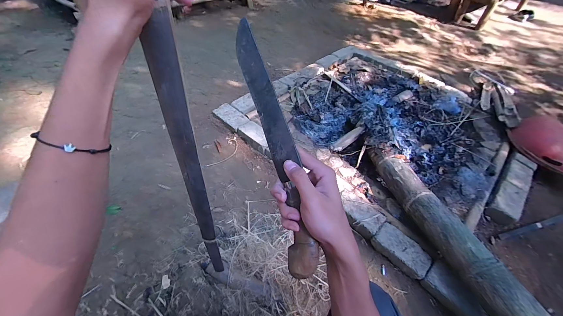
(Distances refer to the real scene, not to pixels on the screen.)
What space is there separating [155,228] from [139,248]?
90mm

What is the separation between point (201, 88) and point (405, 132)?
1.334 meters

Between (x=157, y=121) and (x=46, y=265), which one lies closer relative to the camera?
(x=46, y=265)

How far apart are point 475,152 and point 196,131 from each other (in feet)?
5.123

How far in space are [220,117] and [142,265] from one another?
2.689 ft

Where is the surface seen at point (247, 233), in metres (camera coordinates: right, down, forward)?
(-0.134, 0.298, 0.941)

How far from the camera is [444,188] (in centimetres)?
117.8

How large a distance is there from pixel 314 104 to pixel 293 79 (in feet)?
0.729

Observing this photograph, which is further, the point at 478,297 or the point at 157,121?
the point at 157,121

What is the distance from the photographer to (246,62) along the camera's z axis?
33.8cm

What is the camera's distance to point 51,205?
0.596 ft

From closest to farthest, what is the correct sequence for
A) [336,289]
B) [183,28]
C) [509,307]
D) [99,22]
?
[99,22]
[336,289]
[509,307]
[183,28]

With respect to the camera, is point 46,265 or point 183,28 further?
point 183,28

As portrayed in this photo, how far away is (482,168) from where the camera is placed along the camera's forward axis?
1.248m

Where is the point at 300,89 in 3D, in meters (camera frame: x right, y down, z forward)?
(0.124, -0.453, 1.588)

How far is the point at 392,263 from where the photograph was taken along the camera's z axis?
93.2cm

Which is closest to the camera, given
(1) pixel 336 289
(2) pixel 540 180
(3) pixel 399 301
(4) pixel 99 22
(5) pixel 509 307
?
(4) pixel 99 22

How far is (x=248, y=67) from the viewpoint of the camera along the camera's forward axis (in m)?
0.337

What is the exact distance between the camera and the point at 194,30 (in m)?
2.397

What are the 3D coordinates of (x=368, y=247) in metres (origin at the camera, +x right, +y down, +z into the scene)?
(0.356, 0.366, 0.976)

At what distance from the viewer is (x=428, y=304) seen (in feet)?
2.817

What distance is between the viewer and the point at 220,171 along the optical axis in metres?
1.189

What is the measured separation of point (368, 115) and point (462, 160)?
1.847 feet
